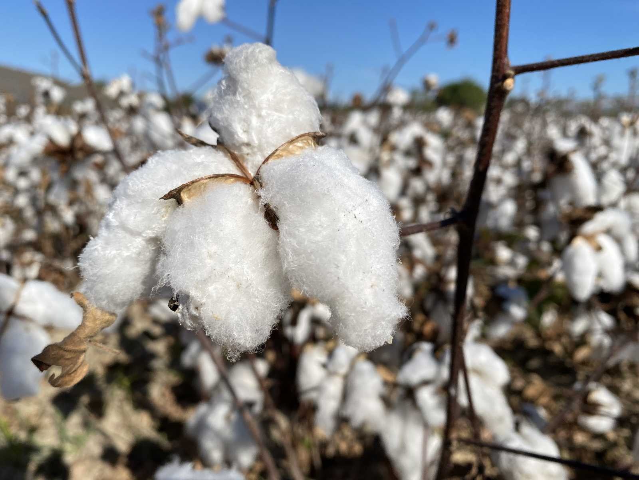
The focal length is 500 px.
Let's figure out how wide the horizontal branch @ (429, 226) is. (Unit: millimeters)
It measures about 3 mm.
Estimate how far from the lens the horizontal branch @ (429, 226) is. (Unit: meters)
0.144 m, roughly.
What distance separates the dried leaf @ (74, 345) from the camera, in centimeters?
Approximately 12.8 cm.
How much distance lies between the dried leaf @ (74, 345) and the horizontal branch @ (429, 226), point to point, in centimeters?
Just about 10.0 cm.
